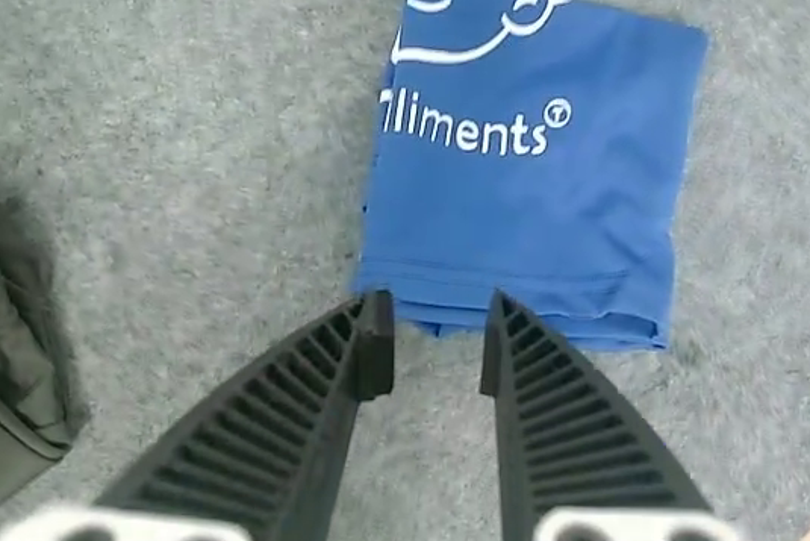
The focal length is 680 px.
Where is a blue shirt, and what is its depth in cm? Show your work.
Location: (536, 108)
Endpoints: (377, 135), (680, 176)
Apparent size = sqrt((680 - 377)^2 + (176 - 135)^2) = 306 px
Real size: about 13.8 cm
Distance from the camera = focal length * real size / apparent size = 680 * 13.8 / 306 = 30.7 cm
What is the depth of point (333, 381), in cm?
10.8
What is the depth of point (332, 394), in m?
0.104
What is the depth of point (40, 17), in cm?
31.7
